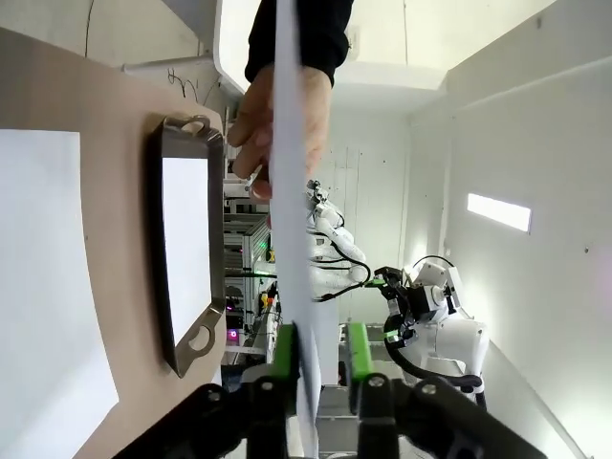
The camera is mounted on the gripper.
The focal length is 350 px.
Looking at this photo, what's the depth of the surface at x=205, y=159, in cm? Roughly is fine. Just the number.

64

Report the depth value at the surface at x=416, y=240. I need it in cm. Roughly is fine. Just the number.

483

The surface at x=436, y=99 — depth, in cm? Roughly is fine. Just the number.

404

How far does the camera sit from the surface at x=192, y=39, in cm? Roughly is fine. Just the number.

255

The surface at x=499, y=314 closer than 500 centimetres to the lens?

Yes.

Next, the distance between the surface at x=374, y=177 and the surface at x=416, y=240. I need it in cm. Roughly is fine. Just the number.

116

